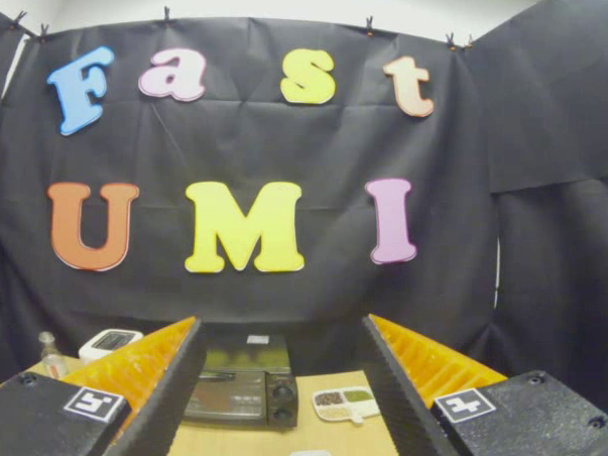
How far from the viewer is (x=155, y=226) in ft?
2.969

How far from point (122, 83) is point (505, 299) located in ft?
5.394

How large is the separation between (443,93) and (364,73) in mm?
325

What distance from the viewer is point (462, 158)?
1.062m

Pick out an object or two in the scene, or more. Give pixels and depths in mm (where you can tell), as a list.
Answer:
- toaster oven [241,394]
- small bottle [47,352]: 530 mm

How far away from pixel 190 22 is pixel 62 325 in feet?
4.288

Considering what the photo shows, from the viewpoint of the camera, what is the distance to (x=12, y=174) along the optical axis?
75.9 cm

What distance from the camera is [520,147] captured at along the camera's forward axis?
958 millimetres

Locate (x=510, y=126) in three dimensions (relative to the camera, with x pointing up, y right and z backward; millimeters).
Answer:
(408, 789, -982)

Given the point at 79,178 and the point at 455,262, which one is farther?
the point at 455,262

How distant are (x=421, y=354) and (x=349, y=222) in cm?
89.8

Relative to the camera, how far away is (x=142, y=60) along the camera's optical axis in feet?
2.920

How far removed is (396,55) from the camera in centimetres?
105.7

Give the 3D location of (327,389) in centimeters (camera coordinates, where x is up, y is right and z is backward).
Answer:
(-50.6, 6.8, -77.4)

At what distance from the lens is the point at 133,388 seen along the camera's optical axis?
84 mm

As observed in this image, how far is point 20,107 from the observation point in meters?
0.760
